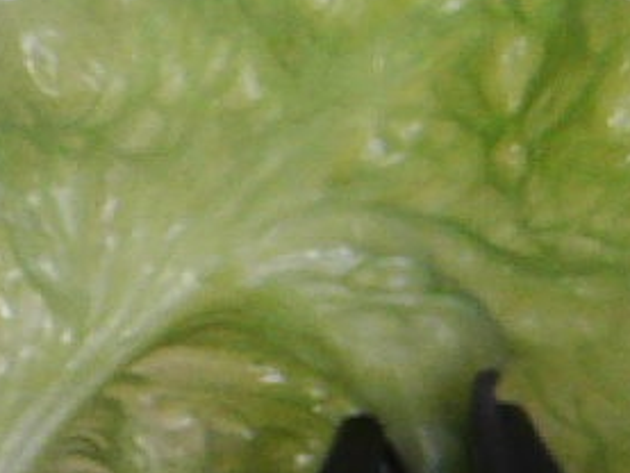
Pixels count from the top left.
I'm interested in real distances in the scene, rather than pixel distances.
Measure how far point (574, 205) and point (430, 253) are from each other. around 0.8 in
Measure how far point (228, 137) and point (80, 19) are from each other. around 1.0 in
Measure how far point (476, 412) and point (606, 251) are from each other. around 1.1 in
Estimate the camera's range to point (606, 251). around 4.9 in
